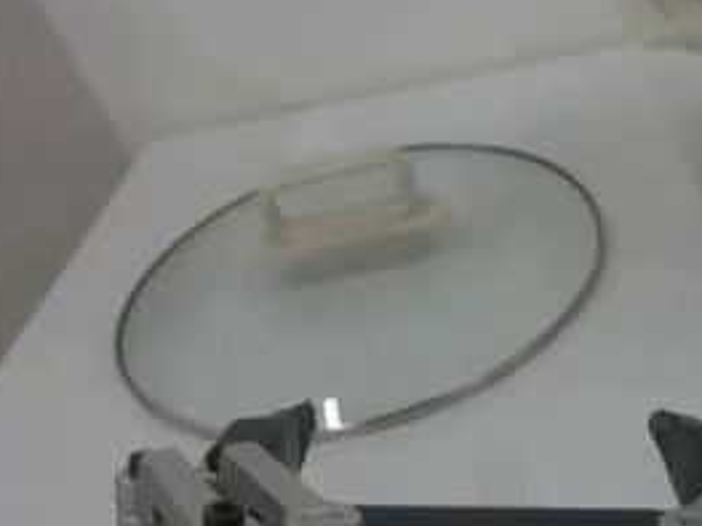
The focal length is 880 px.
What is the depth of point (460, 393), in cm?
39.2
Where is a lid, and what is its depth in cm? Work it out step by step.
Pixel: (377, 281)
Edges: (119, 352), (601, 232)
Size in pixels = sqrt((601 - 119)^2 + (352 - 232)^2) = 497 px
Real size: about 27.2 cm
Distance = focal length * real size / size in pixels = 880 * 27.2 / 497 = 48.2 cm
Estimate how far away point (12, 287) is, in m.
0.847
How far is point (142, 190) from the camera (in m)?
0.665
